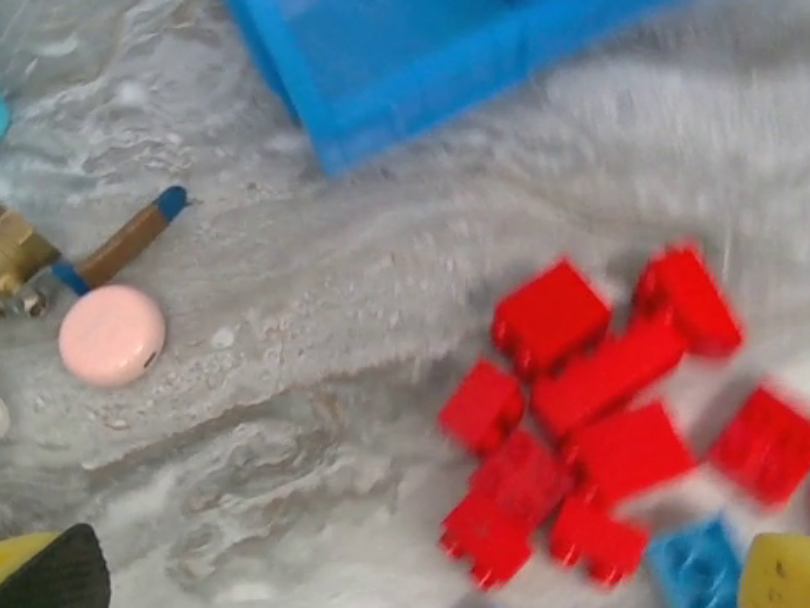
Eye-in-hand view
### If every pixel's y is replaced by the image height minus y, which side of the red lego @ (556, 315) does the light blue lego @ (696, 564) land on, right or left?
right

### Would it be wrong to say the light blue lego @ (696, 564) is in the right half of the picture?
no

